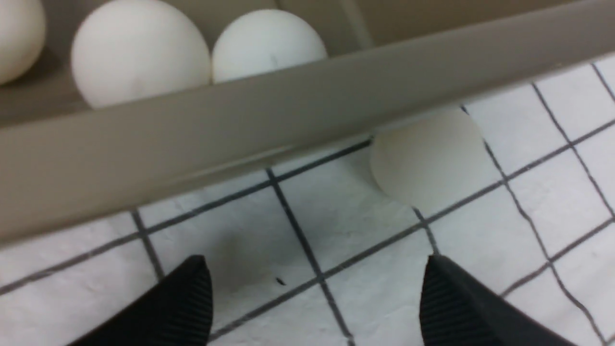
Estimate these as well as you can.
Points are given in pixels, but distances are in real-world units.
The spot at (103,53) and the spot at (530,246) sit about 0.177 metres from each other.
Between the spot at (530,246) and the spot at (403,107), the one that comes first in depth is the spot at (403,107).
Depth-wise, of the spot at (18,311) and the spot at (534,251), the nearer is the spot at (18,311).
The actual distance between the spot at (534,251) and the spot at (18,311) is close to 0.190 metres.
The 3D distance between the spot at (285,92) and the spot at (403,107) comes to 0.022 metres.
